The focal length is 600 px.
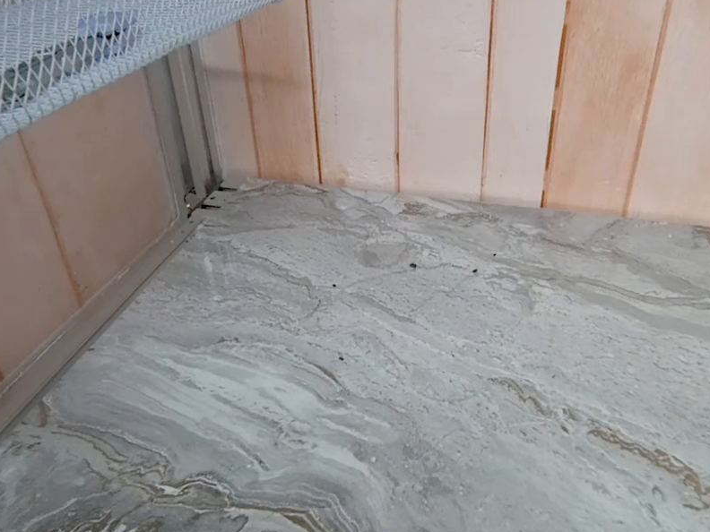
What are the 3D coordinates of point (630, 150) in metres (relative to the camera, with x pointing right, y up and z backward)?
(0.205, 0.080, -0.425)

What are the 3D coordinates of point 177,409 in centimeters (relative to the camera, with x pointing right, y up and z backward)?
(-8.0, -6.4, -29.3)

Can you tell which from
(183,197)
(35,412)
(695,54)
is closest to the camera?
(35,412)

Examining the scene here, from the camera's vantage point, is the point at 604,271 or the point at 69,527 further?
the point at 604,271

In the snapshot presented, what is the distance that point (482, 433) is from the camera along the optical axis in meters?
0.27

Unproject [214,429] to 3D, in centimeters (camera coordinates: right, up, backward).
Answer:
(-6.1, -7.0, -28.2)

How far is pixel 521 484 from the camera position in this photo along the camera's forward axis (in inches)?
9.65

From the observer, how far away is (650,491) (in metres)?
0.23

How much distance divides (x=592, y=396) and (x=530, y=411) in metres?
0.03

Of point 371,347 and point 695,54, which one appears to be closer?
point 371,347

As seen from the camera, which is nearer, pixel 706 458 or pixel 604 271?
pixel 706 458

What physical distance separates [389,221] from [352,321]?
10.4 centimetres

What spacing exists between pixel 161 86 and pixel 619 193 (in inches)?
13.36

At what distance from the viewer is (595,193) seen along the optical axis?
1.465 ft

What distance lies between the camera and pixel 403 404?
0.29 metres

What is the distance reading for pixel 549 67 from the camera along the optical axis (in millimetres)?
415

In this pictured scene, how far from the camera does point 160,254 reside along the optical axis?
0.41m

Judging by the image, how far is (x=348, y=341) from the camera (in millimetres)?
326

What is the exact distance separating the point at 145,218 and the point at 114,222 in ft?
0.07

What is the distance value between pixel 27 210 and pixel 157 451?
17.2 cm

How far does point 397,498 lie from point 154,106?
31.6cm

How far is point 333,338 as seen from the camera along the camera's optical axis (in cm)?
32.7

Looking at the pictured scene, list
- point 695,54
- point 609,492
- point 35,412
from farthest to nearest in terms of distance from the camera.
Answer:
point 695,54 > point 35,412 > point 609,492
